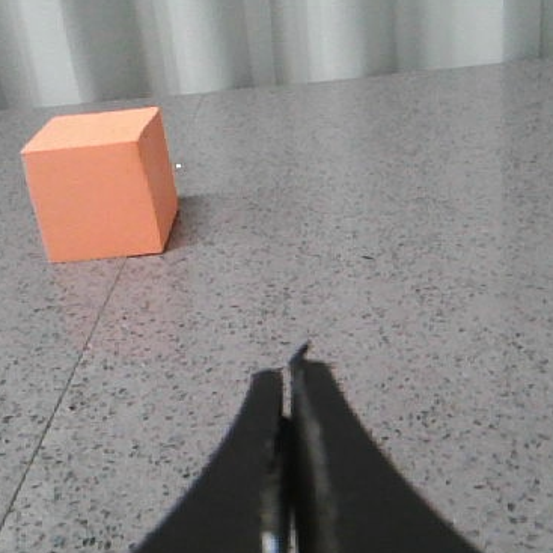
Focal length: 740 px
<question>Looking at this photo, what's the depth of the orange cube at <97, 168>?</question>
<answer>Around 369 mm.</answer>
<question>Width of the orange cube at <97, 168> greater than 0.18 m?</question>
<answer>No.</answer>
